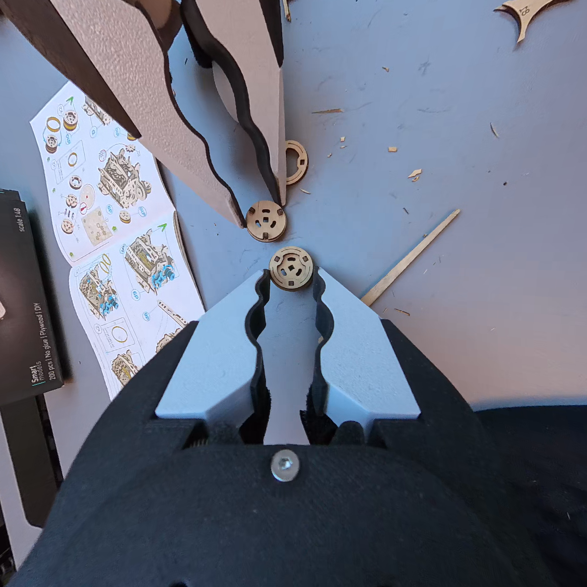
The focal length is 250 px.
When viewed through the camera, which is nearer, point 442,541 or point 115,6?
point 442,541

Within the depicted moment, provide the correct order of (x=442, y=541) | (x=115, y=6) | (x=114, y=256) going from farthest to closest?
(x=114, y=256), (x=115, y=6), (x=442, y=541)

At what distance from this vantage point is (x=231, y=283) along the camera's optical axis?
180 millimetres

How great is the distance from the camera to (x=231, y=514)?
0.144 ft

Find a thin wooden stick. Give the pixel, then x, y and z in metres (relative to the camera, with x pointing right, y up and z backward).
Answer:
(412, 255), at (0.064, 0.020, -0.132)

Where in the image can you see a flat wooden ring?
(300, 162)

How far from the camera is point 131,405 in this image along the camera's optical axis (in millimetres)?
66

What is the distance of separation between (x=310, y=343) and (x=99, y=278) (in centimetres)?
20.0

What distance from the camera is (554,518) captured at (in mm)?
107

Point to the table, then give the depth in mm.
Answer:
[444,127], 125 mm

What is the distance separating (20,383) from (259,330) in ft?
0.886

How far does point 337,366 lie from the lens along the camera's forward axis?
0.249 ft

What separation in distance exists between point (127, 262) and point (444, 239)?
9.09 inches

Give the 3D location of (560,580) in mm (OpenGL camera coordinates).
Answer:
(118, -127, -109)

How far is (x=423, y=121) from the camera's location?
128mm

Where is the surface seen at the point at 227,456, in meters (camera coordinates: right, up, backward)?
(-0.014, -0.034, -0.052)

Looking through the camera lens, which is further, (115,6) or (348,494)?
(115,6)

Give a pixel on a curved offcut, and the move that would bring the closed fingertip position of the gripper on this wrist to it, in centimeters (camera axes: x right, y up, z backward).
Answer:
(523, 16), offset (10.2, 10.7, 4.4)

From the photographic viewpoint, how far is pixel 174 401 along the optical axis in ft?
0.218

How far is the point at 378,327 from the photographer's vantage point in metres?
0.091

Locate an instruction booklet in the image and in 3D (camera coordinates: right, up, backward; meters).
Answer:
(111, 228), at (-0.159, 0.057, -0.215)

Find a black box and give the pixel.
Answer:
(24, 302)

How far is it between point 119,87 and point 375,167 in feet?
0.398
